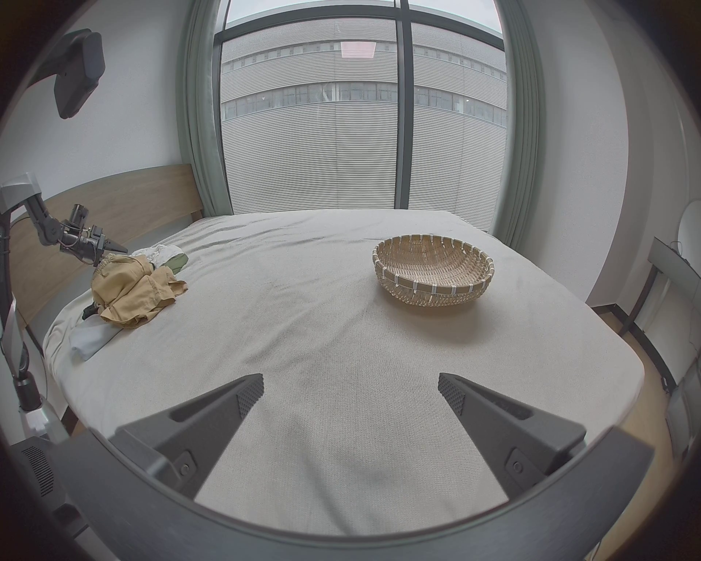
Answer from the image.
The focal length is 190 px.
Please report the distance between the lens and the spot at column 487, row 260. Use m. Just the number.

0.350

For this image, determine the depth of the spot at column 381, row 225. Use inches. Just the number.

33.6

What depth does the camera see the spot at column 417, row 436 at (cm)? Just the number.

17.0

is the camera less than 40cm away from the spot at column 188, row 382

yes

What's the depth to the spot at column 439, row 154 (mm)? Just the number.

1118

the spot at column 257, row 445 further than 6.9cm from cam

yes

